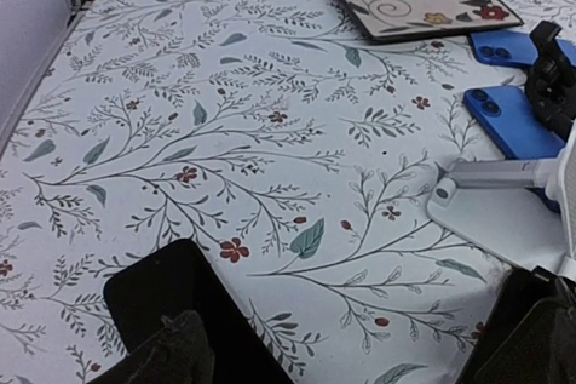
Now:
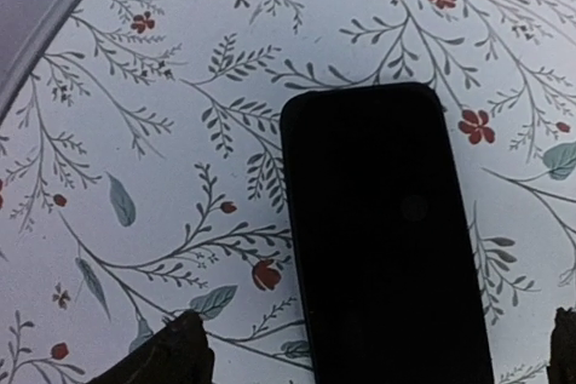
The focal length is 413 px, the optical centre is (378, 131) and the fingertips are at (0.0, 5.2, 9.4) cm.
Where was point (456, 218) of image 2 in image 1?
[235, 314]
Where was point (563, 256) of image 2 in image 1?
[336, 306]
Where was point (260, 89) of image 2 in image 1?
[89, 285]
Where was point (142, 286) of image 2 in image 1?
out of view
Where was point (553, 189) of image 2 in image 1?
[307, 265]
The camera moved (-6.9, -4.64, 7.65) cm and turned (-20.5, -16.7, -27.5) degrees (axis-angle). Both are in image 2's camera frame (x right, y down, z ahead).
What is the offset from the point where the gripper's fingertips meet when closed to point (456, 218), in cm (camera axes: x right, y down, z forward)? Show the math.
Same point in image 1: (235, 314)
Lens distortion: too large to triangulate
Estimated depth: about 16.8 cm
Right of the camera = (x - centre x) * depth / focal length = (456 - 378) * 16.8 / 413 = 3.2 cm
Down from the camera = (y - centre y) * depth / focal length = (218 - 131) * 16.8 / 413 = 3.5 cm
From the fingertips = (right, down, depth) - fingertips = (3.2, 3.5, 16.8) - (0.0, 5.2, 9.4) = (3.2, -1.7, 7.4) cm
Between the fingers? no
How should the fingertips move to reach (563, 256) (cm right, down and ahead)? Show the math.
Same point in image 1: (336, 306)
Lens distortion: too large to triangulate
Estimated depth: about 17.6 cm
Right of the camera: about 8.7 cm
Down from the camera: about 5.9 cm
From the fingertips = (right, down, depth) - fingertips = (8.7, 5.9, 17.6) - (0.0, 5.2, 9.4) = (8.7, 0.7, 8.2) cm
Between the fingers? no
